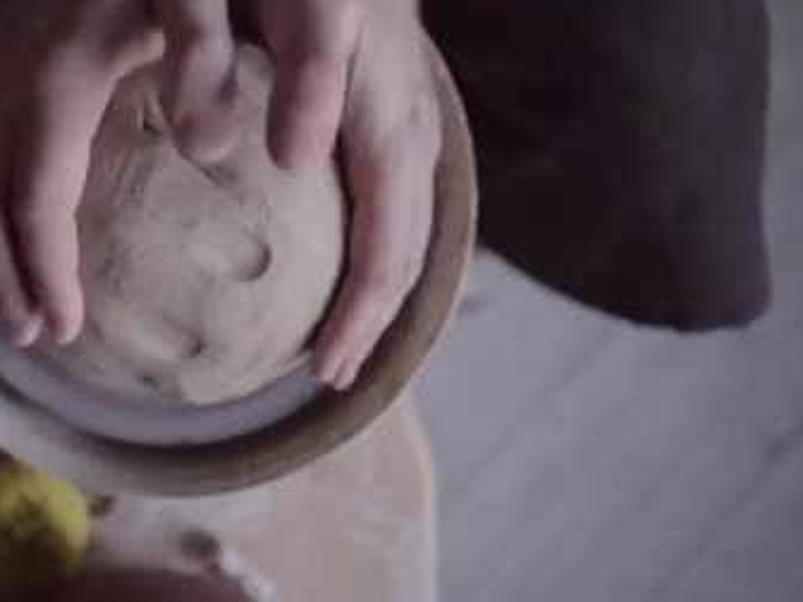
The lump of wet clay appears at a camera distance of 89 centimetres.
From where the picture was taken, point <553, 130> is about 101 centimetres away.
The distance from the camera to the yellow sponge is 101 centimetres.
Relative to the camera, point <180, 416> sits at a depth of 95 centimetres.
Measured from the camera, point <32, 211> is 87 centimetres away.
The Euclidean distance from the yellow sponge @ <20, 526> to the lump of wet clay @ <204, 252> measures 19 centimetres.
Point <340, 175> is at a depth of 91 centimetres.
